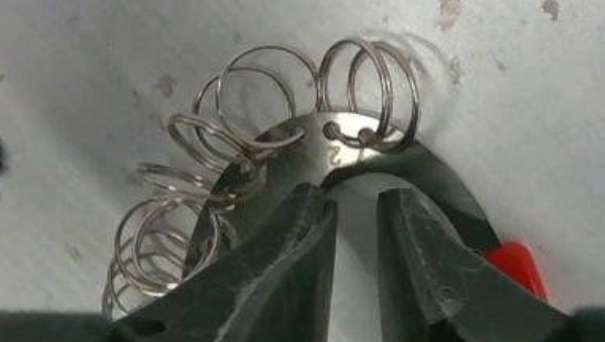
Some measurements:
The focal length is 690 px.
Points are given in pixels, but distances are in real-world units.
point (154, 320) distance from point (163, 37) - 10.0cm
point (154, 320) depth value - 7.9cm
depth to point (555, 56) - 13.0cm
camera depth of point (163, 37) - 16.5cm
